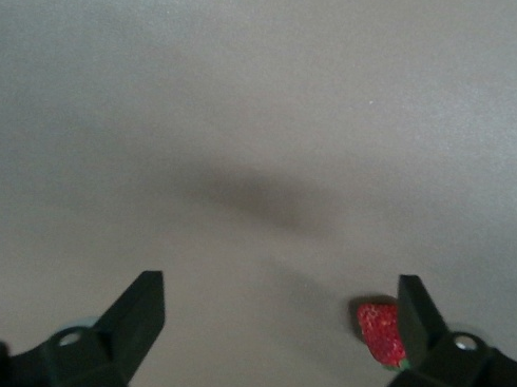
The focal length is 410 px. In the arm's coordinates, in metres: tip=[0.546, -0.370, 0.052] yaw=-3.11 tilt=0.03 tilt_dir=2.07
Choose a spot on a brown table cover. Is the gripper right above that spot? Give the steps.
Brown table cover: at (304, 44)
Spot straight below the gripper: (286, 247)
Offset right in the image ~ 0.011 m
Offset up in the image ~ 0.106 m
Image right, in the arm's axes = (cos(yaw), sin(yaw)) = (cos(-3.11), sin(-3.11)) = (-1.000, -0.032)
Image up, in the arm's axes = (-sin(yaw), cos(yaw)) = (0.032, -1.000)
Move = offset right * image right + offset up * image up = 0.011 * (-1.000, -0.032) + 0.106 * (0.032, -1.000) = (-0.008, -0.106) m
Goal = tip + move = (0.546, -0.370) + (-0.008, -0.106) = (0.538, -0.476) m
Distance to move = sqrt((-0.008)**2 + (-0.106)**2) = 0.106 m
Lined up (within 0.02 m)? 0.106 >= 0.02, so no
